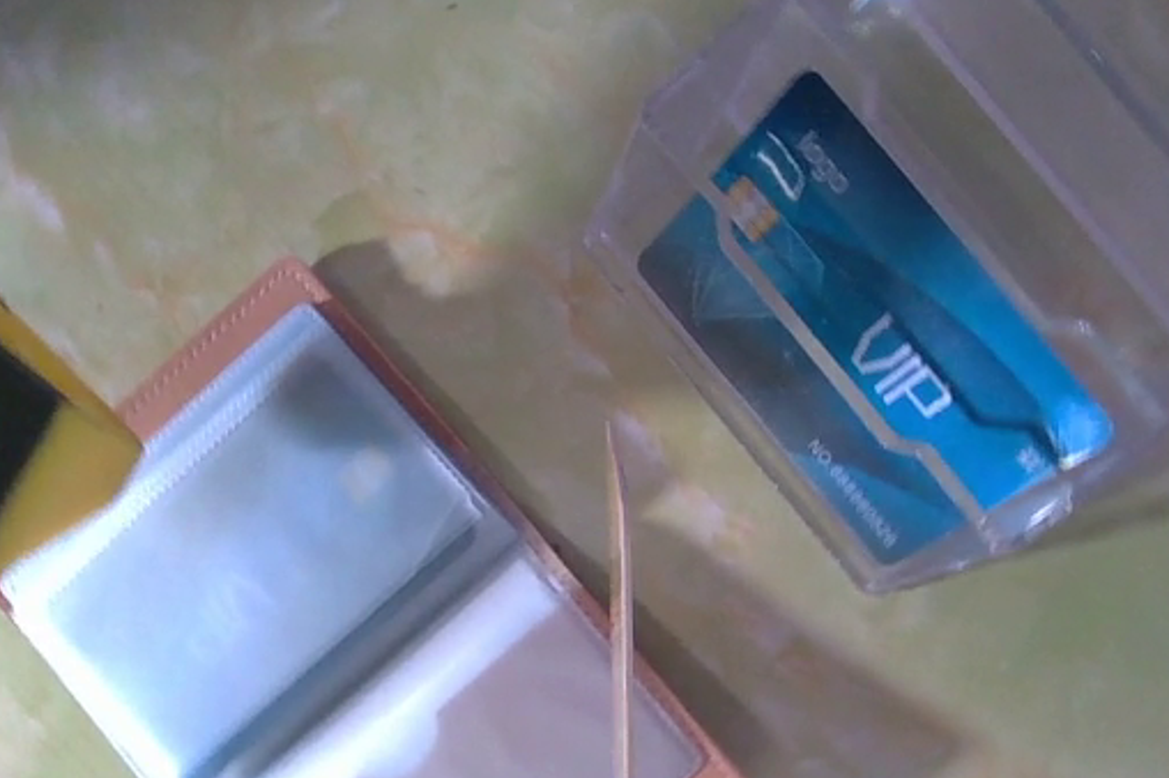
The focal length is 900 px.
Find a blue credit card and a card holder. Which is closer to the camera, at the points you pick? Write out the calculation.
Blue credit card: pixel (898, 378), depth ≈ 17.0 cm
Card holder: pixel (325, 638), depth ≈ 19.1 cm
Depths: 17.0 < 19.1
Closer to the camera: blue credit card
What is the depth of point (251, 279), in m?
0.208
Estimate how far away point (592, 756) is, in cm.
18.8
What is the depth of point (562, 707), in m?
0.189
